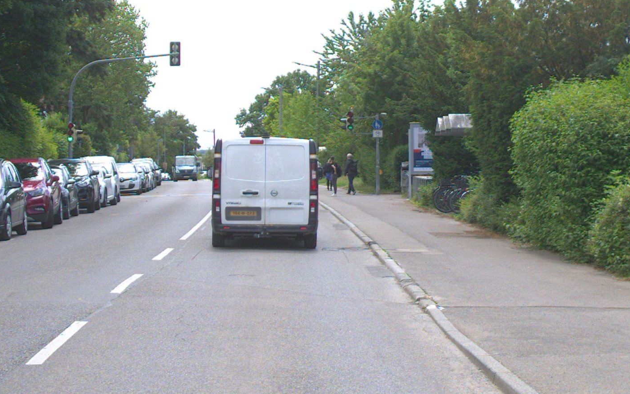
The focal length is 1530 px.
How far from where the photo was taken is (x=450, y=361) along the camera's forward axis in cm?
1208

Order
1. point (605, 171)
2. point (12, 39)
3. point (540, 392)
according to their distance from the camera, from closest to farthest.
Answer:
1. point (540, 392)
2. point (605, 171)
3. point (12, 39)

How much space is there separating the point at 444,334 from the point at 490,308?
2.16 metres

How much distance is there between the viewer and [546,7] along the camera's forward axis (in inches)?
1222

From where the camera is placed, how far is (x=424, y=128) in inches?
2350

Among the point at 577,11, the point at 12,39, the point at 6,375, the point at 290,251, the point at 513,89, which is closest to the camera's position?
the point at 6,375

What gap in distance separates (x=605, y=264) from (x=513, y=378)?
1230 cm

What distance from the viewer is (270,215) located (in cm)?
2548

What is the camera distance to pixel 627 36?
2992 cm

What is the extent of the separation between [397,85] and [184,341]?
185 ft

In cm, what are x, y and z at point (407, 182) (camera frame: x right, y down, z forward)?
(414, -66, 6891)

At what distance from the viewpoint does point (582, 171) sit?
23.4 m

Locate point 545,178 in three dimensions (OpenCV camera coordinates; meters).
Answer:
(3.95, -0.32, 26.38)

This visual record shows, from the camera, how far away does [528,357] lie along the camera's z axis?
12.0 metres

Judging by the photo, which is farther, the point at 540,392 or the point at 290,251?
the point at 290,251

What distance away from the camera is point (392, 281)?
2028 cm

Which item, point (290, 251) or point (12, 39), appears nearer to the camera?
point (290, 251)

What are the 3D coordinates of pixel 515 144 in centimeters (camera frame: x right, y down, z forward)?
(416, -109, 3189)

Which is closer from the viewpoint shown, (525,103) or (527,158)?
(527,158)

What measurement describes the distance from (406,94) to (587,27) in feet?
125

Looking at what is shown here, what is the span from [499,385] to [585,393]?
0.91 metres

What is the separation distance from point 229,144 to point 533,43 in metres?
9.01

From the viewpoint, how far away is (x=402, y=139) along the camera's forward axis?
70.3m
